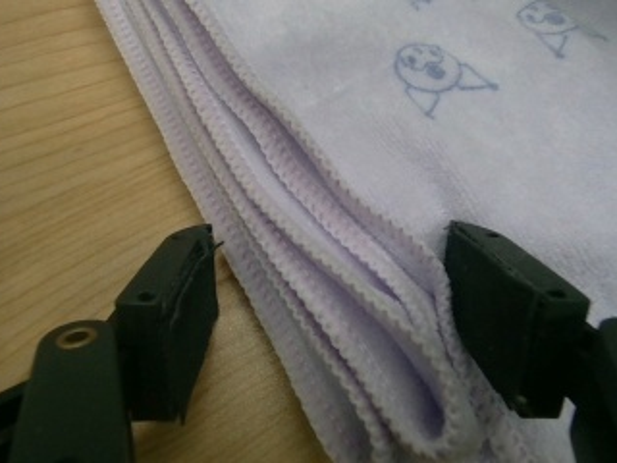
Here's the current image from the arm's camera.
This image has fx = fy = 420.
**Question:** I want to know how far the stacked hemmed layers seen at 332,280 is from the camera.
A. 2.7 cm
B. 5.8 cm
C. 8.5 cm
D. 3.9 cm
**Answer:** C. 8.5 cm

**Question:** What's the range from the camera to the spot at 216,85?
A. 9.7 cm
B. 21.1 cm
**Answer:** A. 9.7 cm

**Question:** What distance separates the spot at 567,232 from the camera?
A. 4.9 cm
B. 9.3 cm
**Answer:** B. 9.3 cm

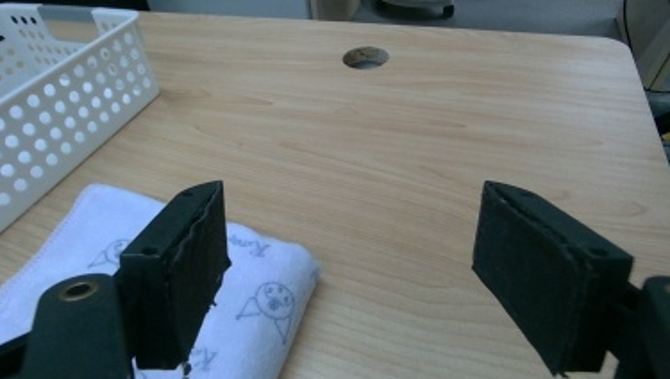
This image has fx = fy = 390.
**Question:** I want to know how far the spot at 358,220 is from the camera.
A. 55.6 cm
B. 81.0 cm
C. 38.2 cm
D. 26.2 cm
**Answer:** D. 26.2 cm

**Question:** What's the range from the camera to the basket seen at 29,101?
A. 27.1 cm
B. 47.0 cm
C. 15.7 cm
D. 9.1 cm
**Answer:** A. 27.1 cm

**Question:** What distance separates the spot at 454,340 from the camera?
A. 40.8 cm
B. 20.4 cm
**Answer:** B. 20.4 cm

